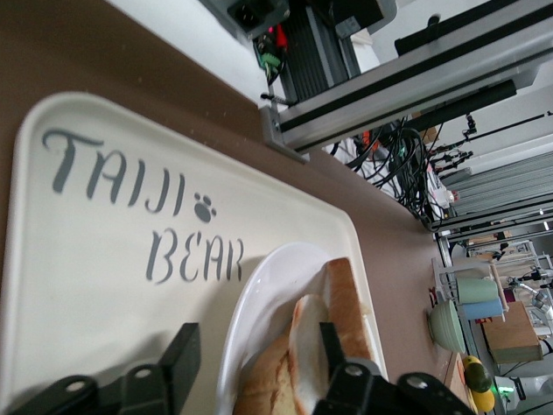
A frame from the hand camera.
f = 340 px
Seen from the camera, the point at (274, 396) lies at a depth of 170 millimetres.
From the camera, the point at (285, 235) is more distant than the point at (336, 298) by 93 millimetres.
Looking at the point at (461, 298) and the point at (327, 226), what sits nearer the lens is the point at (327, 226).
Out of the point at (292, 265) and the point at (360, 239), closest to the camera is the point at (292, 265).
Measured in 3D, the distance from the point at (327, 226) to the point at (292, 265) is 166 millimetres.
